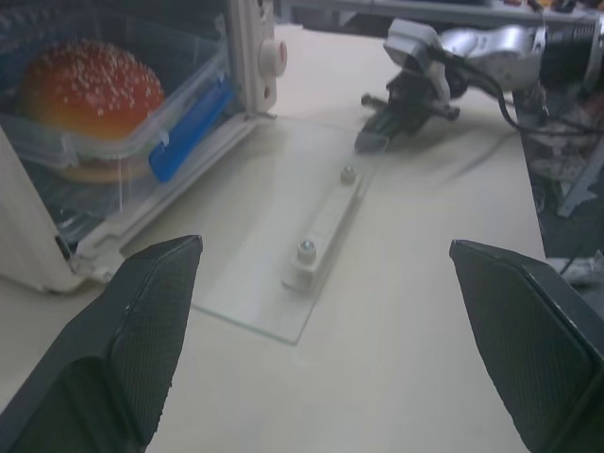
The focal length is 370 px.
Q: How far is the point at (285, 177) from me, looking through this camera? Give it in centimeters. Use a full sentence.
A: From where the picture was taken, the point at (285, 177) is about 35.0 cm away.
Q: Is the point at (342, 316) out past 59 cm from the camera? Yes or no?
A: No
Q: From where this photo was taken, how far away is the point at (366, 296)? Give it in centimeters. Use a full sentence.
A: From the lens, the point at (366, 296) is about 25.1 cm away.
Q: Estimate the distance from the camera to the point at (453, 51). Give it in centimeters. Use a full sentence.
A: The image puts the point at (453, 51) at a depth of 35.9 cm.
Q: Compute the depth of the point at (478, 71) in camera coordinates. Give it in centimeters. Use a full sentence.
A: Measured from the camera, the point at (478, 71) is 36.8 cm away.
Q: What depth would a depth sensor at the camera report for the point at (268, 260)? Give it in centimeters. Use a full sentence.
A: The estimated depth of the point at (268, 260) from the camera is 27.4 cm.
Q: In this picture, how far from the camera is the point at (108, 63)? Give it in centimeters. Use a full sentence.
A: The distance between the camera and the point at (108, 63) comes out to 27.2 cm.
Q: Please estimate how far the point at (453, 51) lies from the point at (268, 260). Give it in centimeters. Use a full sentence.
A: A string stretched from the point at (453, 51) to the point at (268, 260) would measure 27.4 cm.
